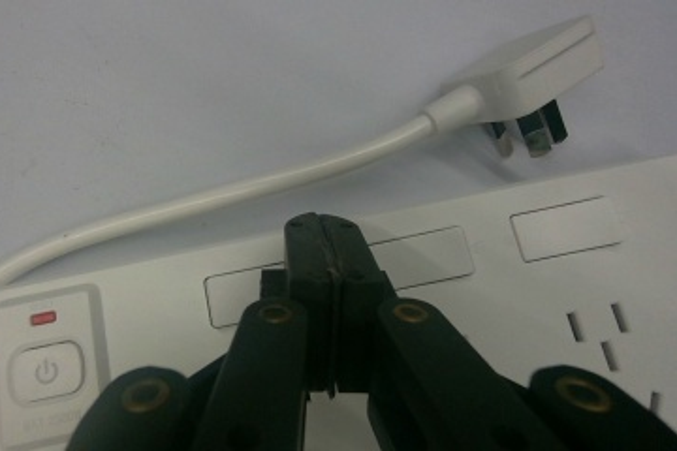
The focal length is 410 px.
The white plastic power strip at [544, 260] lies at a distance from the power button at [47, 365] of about 136 mm.
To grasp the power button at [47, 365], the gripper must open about 18 mm.
